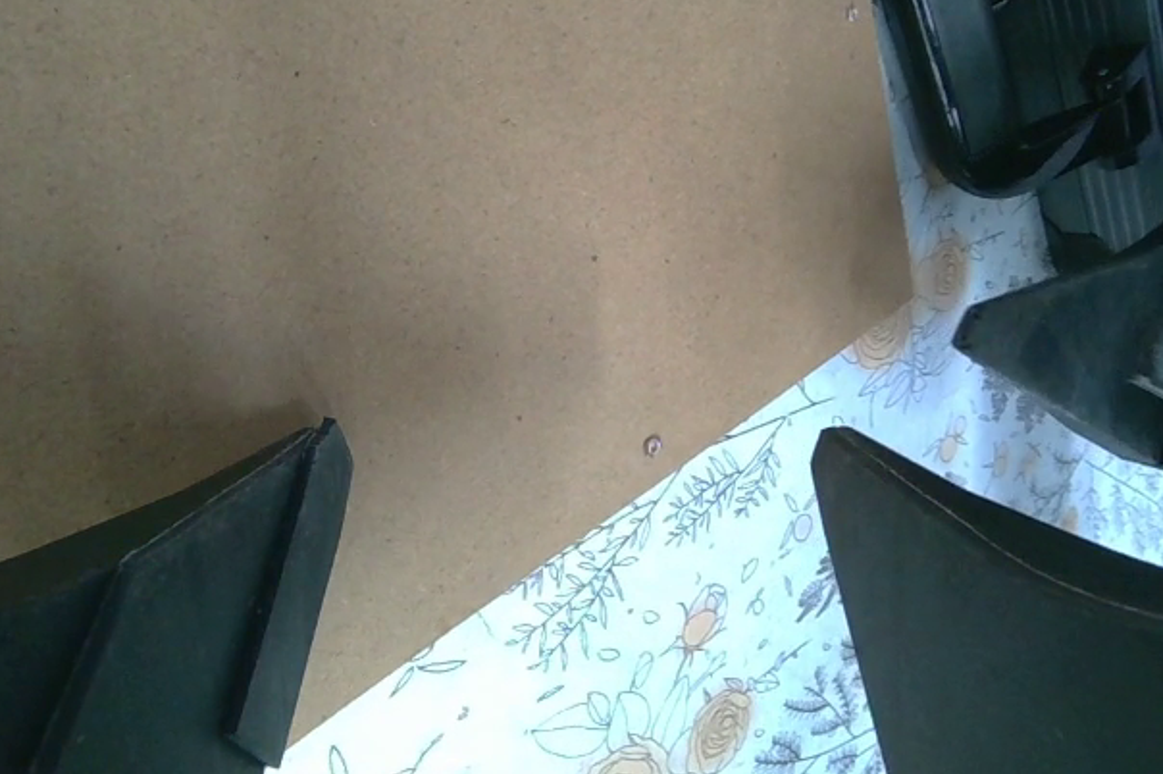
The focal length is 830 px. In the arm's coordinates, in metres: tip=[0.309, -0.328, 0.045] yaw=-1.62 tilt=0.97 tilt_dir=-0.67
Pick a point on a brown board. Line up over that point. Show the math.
Brown board: at (389, 145)
Spot straight below the gripper: (475, 404)
Offset right in the image ≈ -0.019 m
Offset up in the image ≈ 0.052 m
Image right, in the arm's axes = (cos(yaw), sin(yaw)) = (cos(-1.62), sin(-1.62)) = (-0.049, -0.999)
Image up, in the arm's axes = (-sin(yaw), cos(yaw)) = (0.999, -0.049)
Move = offset right × image right + offset up × image up = -0.019 × (-0.049, -0.999) + 0.052 × (0.999, -0.049) = (0.053, 0.016) m
Target = tip + move = (0.309, -0.328) + (0.053, 0.016) = (0.362, -0.312) m
Length of the move = √(0.053² + 0.016²) = 0.055 m
Already lined up (within 0.02 m)? 0.055 ≥ 0.02, so no
